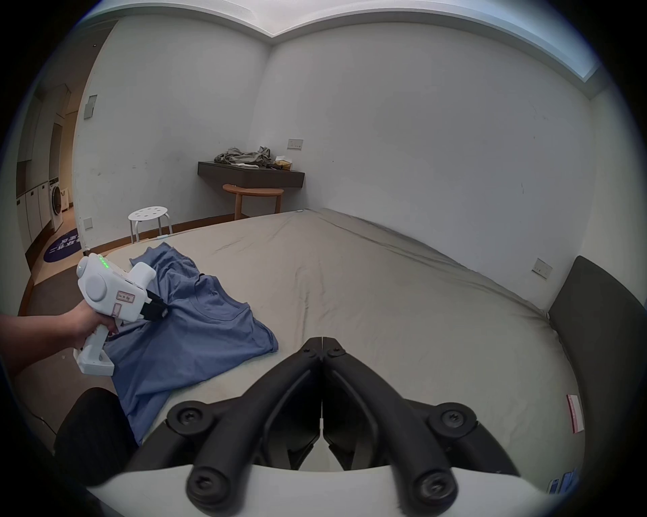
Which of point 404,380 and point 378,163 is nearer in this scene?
point 404,380

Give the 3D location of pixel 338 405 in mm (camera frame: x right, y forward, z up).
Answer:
(7, 71, -67)

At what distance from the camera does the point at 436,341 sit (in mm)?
443

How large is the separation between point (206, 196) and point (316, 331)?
2.032 meters

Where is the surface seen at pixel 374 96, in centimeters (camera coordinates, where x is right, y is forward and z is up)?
(37.2, 104.1, 119.2)

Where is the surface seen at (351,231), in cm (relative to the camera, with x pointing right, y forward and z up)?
(16.7, 111.2, 16.2)

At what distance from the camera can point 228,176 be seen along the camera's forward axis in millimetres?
1248

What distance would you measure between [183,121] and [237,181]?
40.05 inches

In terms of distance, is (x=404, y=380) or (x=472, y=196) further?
(x=472, y=196)

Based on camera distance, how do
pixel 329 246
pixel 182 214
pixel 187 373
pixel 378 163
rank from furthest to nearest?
pixel 182 214 → pixel 378 163 → pixel 329 246 → pixel 187 373

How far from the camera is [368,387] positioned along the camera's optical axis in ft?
0.203

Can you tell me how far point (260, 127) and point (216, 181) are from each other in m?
0.763

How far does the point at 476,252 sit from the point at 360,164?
40.41 inches

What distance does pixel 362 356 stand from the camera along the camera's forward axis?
0.378 metres

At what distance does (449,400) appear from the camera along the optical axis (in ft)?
0.920

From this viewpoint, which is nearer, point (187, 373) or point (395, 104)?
point (187, 373)

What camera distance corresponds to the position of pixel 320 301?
0.517 m

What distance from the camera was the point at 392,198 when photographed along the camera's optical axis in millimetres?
1236

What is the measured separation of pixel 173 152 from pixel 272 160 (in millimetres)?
1013

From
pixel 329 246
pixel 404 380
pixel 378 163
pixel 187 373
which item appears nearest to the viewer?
pixel 187 373

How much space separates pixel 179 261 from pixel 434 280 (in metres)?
1.003

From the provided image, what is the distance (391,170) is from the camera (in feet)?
3.871

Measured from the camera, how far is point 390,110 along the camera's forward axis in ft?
3.357
